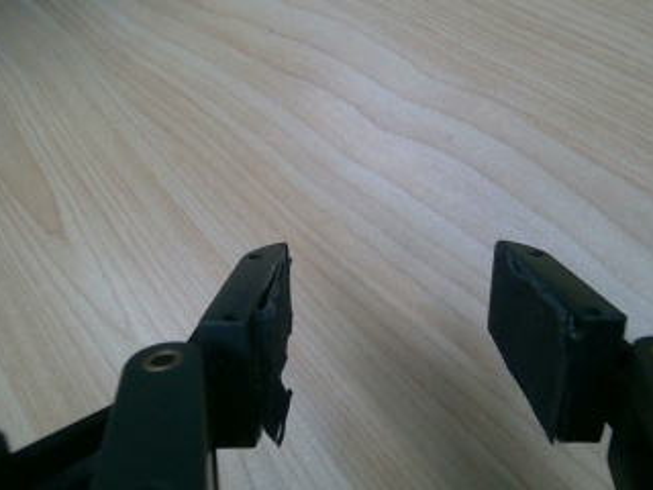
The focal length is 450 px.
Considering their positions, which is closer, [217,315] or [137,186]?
[217,315]

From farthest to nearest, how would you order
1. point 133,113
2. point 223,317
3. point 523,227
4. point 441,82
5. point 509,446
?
point 133,113
point 441,82
point 523,227
point 509,446
point 223,317

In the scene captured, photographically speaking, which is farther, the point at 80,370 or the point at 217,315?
the point at 80,370

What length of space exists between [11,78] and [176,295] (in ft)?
0.473

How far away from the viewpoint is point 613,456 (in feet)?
0.213

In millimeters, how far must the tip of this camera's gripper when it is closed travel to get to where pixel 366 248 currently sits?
26

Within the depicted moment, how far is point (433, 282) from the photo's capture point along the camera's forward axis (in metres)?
0.128

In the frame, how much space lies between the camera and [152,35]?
0.198m

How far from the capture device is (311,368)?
0.127 m

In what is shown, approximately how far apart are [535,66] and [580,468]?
4.93 inches

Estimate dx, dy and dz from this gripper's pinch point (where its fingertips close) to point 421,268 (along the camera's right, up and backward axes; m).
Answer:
(0.012, 0.000, -0.019)

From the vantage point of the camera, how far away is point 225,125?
0.553 feet

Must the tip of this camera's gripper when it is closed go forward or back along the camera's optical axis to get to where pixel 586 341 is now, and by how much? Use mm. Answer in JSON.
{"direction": "back", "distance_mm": 48}

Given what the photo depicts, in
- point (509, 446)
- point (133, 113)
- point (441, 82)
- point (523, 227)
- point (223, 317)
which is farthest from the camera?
point (133, 113)

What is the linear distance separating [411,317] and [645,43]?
12.3 cm

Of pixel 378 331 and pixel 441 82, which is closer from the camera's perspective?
pixel 378 331

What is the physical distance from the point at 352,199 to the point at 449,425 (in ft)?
0.241

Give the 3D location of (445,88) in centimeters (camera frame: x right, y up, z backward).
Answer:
(4.2, 5.5, -15.3)

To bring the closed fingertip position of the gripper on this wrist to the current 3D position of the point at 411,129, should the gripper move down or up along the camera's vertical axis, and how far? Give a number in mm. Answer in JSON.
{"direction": "up", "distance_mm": 46}

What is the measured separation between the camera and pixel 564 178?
0.429ft

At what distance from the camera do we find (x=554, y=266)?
0.260 ft

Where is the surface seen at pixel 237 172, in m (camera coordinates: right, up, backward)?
(-0.031, 0.026, -0.159)

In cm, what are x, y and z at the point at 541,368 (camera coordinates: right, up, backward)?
(3.6, -2.1, -7.3)

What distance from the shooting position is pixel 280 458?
119mm

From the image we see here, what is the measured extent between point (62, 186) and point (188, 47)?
76 millimetres

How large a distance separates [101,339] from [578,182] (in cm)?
15.6

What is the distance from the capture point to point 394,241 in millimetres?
135
